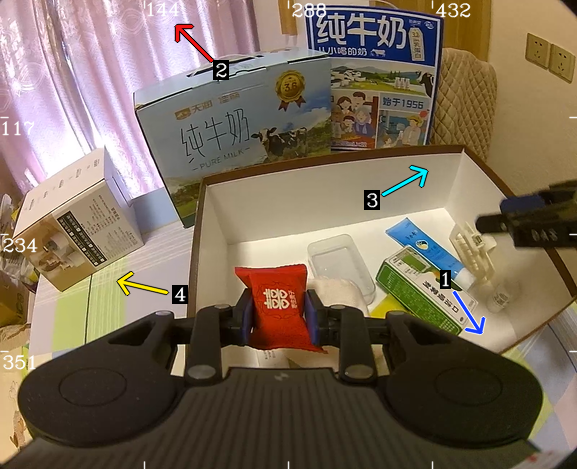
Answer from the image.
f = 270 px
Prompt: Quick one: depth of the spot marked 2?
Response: 84.0 centimeters

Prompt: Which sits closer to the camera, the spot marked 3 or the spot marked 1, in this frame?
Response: the spot marked 1

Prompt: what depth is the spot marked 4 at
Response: 33.3 centimeters

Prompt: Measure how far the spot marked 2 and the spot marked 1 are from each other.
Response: 134.0 centimeters

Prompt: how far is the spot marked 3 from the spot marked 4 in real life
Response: 44.7 centimeters

